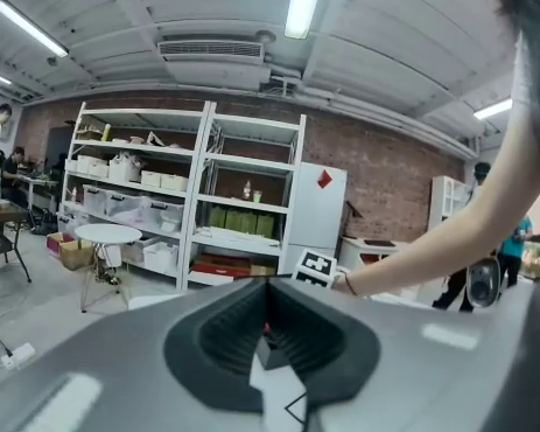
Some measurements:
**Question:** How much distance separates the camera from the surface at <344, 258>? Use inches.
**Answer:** About 91.4 inches.

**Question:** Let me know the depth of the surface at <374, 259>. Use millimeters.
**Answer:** The depth is 2039 millimeters.

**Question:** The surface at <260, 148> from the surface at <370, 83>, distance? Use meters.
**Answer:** Looks like 1.856 meters.

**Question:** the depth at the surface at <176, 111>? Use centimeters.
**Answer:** Maybe 154.5 centimeters.

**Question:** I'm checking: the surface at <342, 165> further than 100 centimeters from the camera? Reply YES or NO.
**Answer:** YES

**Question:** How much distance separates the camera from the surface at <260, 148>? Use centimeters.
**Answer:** Looks like 227.5 centimeters.

